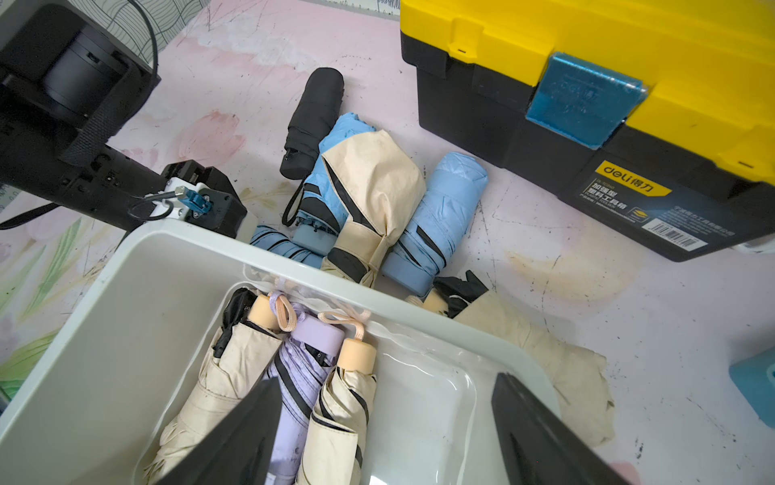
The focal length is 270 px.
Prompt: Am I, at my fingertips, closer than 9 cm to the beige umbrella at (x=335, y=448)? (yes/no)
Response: no

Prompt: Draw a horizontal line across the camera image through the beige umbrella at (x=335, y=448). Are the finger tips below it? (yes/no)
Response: no

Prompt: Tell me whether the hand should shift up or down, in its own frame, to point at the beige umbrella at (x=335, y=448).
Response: down

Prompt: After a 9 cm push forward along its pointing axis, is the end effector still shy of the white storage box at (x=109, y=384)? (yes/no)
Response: no

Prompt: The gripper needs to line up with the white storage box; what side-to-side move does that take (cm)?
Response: left: 20.7 cm

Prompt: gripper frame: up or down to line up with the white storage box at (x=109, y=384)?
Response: down

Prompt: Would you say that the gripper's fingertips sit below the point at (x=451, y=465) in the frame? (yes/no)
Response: no

